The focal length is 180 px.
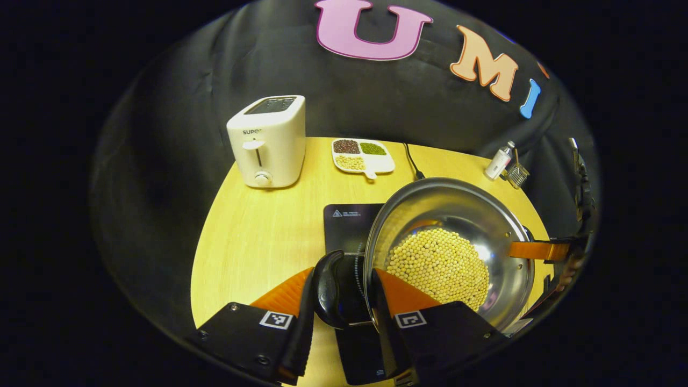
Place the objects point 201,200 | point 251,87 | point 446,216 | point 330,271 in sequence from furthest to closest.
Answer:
point 201,200 → point 251,87 → point 446,216 → point 330,271

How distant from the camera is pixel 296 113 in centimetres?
27.0

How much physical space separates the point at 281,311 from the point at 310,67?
560mm

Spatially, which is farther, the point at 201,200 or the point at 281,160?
the point at 201,200

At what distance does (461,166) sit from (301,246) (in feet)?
2.005

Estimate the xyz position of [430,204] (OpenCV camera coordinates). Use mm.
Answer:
(118, 15, 214)

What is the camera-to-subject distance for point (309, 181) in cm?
37.4

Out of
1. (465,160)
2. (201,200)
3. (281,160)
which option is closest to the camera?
(281,160)

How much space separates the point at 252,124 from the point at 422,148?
55.4cm

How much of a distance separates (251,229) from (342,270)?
0.616ft

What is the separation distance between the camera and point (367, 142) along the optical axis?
50.4 cm

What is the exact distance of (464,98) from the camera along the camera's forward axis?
39.2 cm

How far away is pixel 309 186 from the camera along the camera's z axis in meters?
0.365

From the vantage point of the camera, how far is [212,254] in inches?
8.70

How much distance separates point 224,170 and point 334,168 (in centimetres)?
47.3

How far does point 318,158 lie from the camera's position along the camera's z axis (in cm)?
43.8

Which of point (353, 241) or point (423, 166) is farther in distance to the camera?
point (423, 166)

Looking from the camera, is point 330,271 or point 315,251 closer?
point 330,271

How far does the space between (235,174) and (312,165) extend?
0.652ft

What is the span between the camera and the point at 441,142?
1.874 feet

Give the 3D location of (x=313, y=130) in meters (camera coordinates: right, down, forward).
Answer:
(-0.103, -0.241, 0.527)

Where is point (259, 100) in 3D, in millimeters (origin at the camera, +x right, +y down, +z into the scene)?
(-202, -255, 315)

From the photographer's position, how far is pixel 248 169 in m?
0.294
